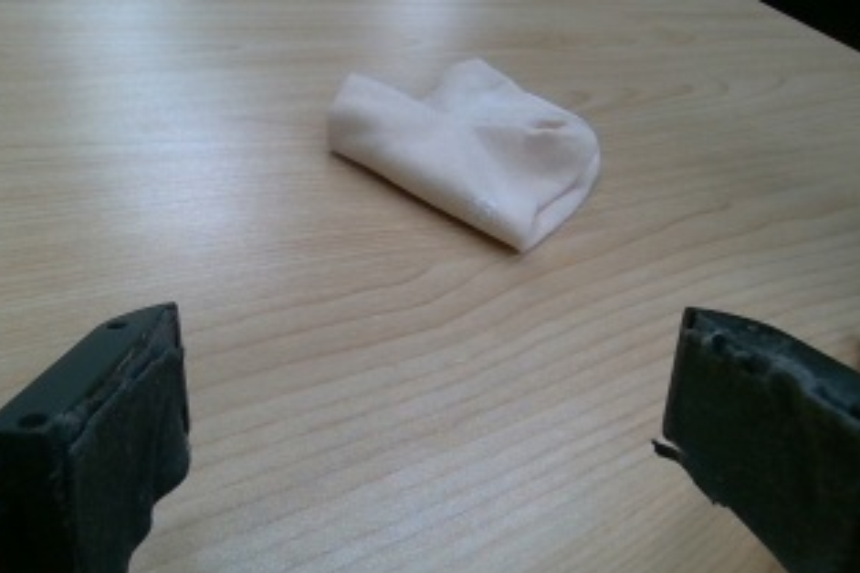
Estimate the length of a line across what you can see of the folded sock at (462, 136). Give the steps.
Real size ≈ 9.7 cm
Edge pixels: (352, 76), (581, 200)
Size in pixels = √((581 − 352)² + (200 − 76)²) = 260 px
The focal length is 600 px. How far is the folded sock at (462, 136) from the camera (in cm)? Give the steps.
Distance = focal length × real size ÷ size in pixels = 600 × 9.7 ÷ 260 = 22.4 cm
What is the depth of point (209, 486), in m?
0.12
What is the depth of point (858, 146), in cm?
33.1
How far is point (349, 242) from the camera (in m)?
0.19
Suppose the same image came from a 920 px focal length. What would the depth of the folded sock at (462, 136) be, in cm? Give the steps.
Distance = focal length × real size ÷ size in pixels = 920 × 9.7 ÷ 260 = 34.3 cm
